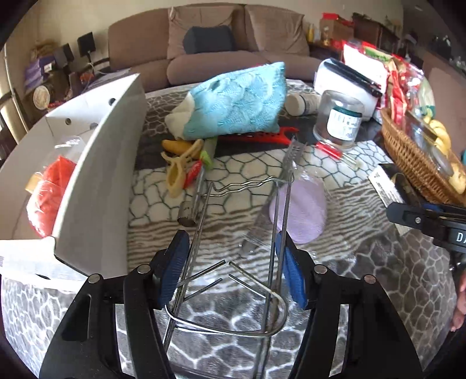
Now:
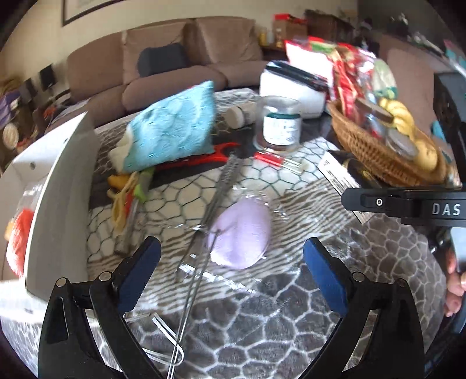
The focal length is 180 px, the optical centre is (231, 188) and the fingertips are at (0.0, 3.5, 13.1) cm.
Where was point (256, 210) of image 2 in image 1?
[319, 196]
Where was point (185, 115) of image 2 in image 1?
[257, 90]
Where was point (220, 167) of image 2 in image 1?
[283, 148]
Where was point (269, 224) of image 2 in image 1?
[330, 211]
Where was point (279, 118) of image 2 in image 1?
[344, 113]
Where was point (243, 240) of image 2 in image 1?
[307, 222]
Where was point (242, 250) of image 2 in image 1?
[307, 231]
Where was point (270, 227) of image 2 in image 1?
[331, 214]
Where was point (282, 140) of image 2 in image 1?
[343, 134]
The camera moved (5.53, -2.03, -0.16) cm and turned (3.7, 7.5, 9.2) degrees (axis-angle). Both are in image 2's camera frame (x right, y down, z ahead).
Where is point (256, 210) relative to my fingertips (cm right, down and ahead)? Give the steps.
Match in image 1: (319, 196)
Lens distortion: too large to triangulate
Depth by eye ≈ 20.1 cm
Right of the camera = (x - centre x) · depth / focal length = (256 - 231) · 20.1 / 180 = 2.8 cm
Down from the camera = (y - centre y) · depth / focal length = (210 - 188) · 20.1 / 180 = 2.5 cm
From the fingertips = (right, down, depth) - fingertips = (2.8, 2.5, 20.1) - (0.0, 3.5, 13.1) = (2.8, -1.0, 7.0) cm
Between the fingers? no
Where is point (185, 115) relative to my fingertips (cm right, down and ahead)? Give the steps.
Match in image 1: (257, 90)
Lens distortion: too large to triangulate
Depth by eye ≈ 25.2 cm
Right of the camera ≈ -7.0 cm
Down from the camera ≈ -11.0 cm
From the fingertips = (right, down, depth) - fingertips = (-7.0, -11.0, 25.2) - (0.0, 3.5, 13.1) = (-7.0, -14.5, 12.1) cm
Between the fingers? no
